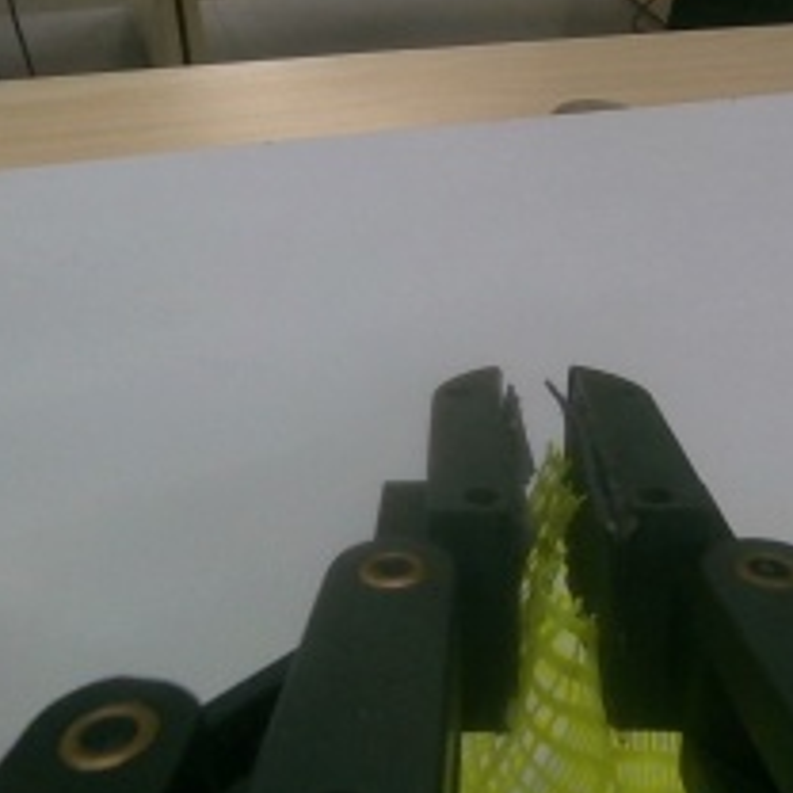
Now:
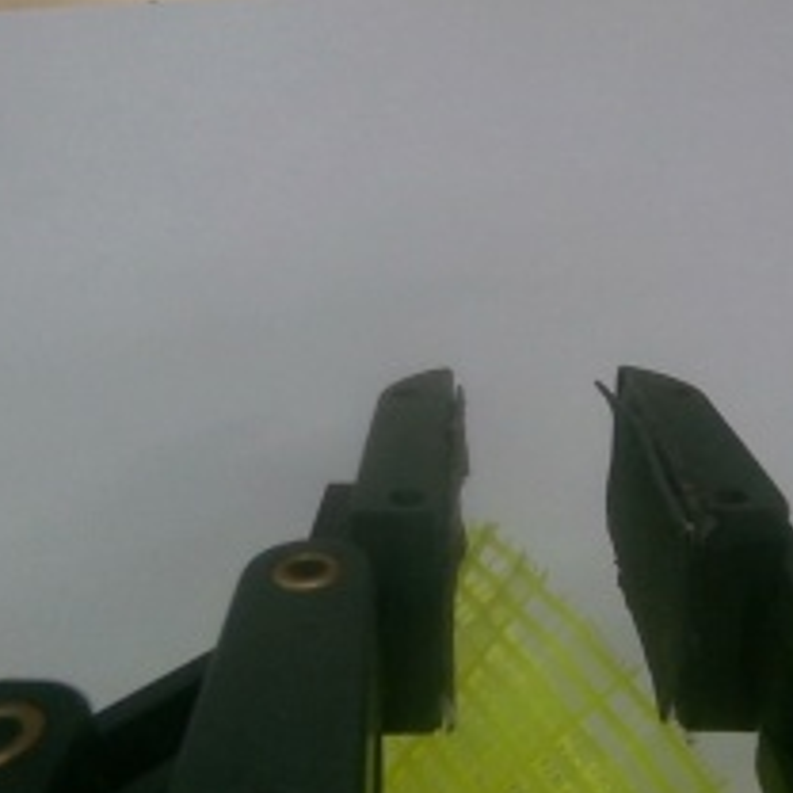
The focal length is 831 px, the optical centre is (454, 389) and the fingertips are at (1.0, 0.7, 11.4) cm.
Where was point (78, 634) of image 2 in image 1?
[212, 647]
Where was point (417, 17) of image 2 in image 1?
[491, 148]
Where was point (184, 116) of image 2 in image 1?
[294, 240]
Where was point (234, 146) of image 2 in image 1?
[334, 263]
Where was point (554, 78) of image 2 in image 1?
[609, 198]
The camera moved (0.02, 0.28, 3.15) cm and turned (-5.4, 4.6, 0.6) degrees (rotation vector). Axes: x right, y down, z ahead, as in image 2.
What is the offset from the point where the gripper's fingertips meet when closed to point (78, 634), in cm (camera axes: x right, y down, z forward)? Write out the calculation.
Same point in image 1: (212, 647)
Lens distortion: small
Without the rotation = (212, 647) rotated by (5.4, -4.6, -0.6) degrees = (147, 572)
Shift in x = 147 - 78 = 69 px
Pixels from centre = 147 - 454 = -307 px
Depth = (focal length × move right - pixels from centre × move ahead) / shift = (831 × 0.02 - (-307) × 3.15) / 69 = (16.62 - (-967.05)) / 69 = 983.67 / 69 = 14.3 cm
Right of the camera = (x - centre x) × depth / focal length = (78 - 454) × 14.3 / 831 = -6.5 cm
Down from the camera = (y - centre y) × depth / focal length = (634 - 389) × 14.3 / 831 = 4.2 cm
Offset = (right, down, depth) - fingertips = (-6.5, 4.2, 14.3) - (1.0, 0.7, 11.4) = (-7.5, 3.5, 2.9) cm
Between the fingers? no
